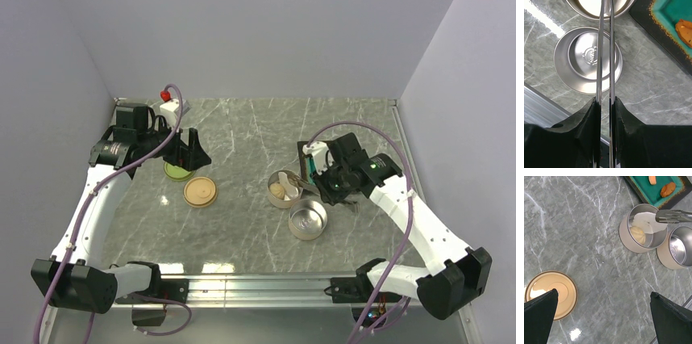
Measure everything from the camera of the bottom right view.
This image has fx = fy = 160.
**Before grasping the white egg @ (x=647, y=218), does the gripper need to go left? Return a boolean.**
false

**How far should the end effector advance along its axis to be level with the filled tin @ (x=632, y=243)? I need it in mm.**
241 millimeters.

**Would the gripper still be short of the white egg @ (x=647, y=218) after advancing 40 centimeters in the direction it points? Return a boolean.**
false

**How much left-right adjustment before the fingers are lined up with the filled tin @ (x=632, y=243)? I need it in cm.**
About 5.9 centimeters to the right.

